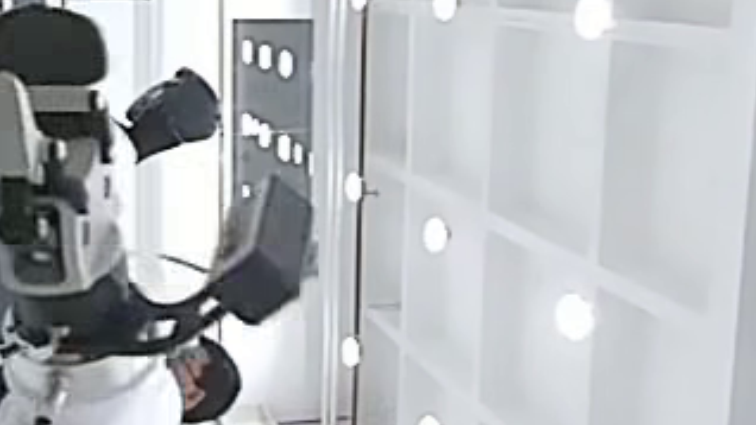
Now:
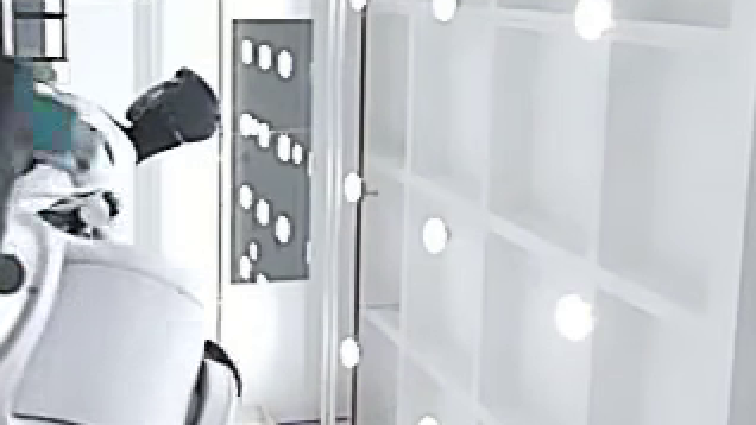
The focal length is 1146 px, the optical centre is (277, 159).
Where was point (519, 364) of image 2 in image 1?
[520, 364]
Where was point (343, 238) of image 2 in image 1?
[344, 237]
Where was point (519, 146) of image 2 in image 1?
[519, 145]
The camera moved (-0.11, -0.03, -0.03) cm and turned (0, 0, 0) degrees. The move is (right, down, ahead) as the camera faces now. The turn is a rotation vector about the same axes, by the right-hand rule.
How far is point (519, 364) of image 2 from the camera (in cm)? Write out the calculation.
In image 1: (520, 364)
Lens distortion: small
Without the rotation = (520, 364) rotated by (0, 0, 0) degrees = (520, 364)
Disparity in x = 520 - 519 = 1 px, too small to triangulate
Depth: about 990.5 cm
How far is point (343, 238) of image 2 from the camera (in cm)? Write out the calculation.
In image 1: (344, 237)
Lens distortion: small
Without the rotation = (344, 237) rotated by (0, 0, 0) degrees = (344, 237)
Disparity in x = 344 - 343 = 1 px, too small to triangulate
Depth: about 1058.2 cm
